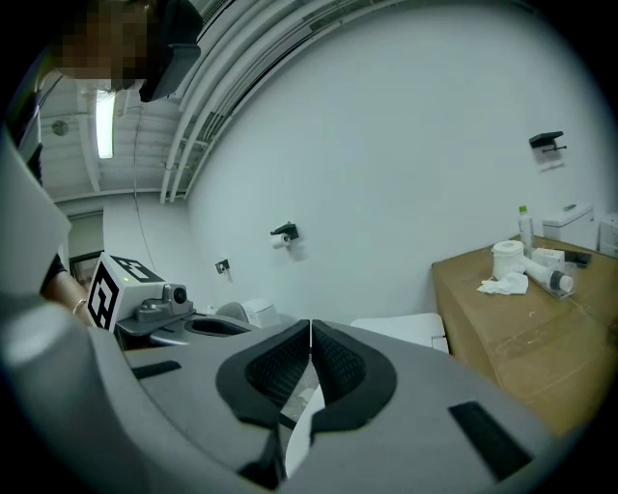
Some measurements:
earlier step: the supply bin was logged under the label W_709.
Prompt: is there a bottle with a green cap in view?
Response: yes, there is

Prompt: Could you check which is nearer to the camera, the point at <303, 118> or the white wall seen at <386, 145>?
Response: The white wall seen at <386, 145>

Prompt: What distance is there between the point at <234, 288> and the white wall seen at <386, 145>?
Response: ~194.9 cm

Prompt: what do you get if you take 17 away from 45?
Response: 45 minus 17 is 28.

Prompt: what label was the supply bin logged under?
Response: W_709

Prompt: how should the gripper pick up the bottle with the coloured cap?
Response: grip its body gently, keep it upright

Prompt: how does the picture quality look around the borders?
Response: it's a fisheye view with dark corners and some blur near the edges.

